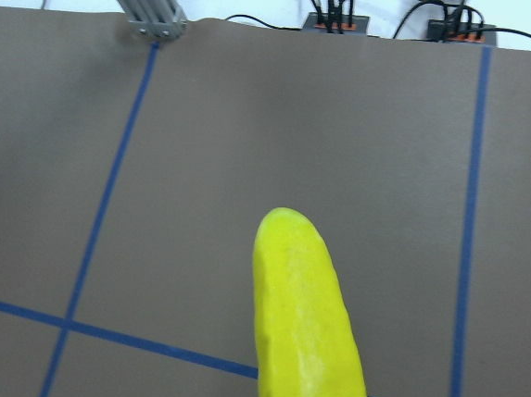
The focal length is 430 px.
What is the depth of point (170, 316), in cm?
44.4
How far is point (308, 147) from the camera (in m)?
0.479
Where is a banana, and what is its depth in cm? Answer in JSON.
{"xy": [311, 390], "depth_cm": 13.6}
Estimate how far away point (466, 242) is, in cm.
42.0
